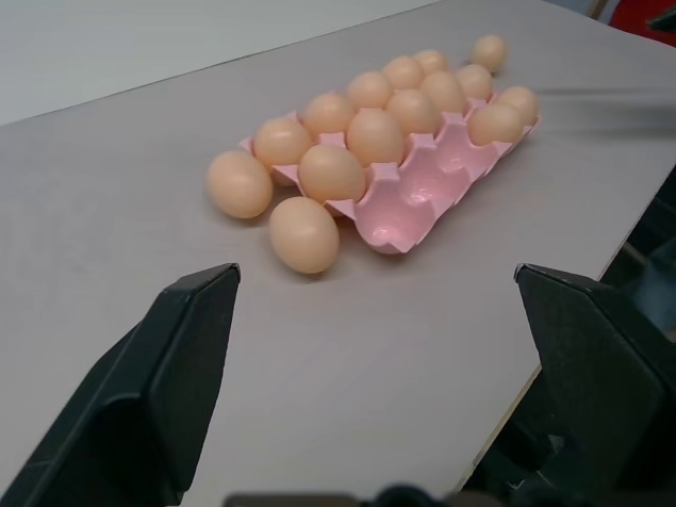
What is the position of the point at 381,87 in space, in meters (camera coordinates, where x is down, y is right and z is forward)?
(-0.123, 0.032, 0.312)

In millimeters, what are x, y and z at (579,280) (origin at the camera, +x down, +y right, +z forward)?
(5, 48, 82)

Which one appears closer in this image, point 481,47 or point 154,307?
point 154,307

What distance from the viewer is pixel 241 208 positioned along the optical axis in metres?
0.253

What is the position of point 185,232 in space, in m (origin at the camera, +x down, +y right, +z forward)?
(-0.013, -0.093, 0.256)

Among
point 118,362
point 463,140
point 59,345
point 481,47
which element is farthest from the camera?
point 481,47

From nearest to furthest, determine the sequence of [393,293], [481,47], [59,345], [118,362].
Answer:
[118,362] < [59,345] < [393,293] < [481,47]

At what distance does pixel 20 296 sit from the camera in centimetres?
21.5

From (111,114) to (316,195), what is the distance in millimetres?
197

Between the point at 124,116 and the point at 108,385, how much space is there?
32.5cm

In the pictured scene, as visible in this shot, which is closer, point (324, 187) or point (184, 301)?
point (184, 301)

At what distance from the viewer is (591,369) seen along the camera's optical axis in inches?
2.92

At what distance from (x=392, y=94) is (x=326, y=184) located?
115 mm

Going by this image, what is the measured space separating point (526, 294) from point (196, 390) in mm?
76

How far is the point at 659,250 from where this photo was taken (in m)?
1.004

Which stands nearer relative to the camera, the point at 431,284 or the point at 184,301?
the point at 184,301

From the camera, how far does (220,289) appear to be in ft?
0.296

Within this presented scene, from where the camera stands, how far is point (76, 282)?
224mm

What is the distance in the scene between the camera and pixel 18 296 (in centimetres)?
21.5

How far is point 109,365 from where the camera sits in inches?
2.52

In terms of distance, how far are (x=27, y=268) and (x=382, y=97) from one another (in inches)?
9.93

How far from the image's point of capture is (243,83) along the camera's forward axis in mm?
381
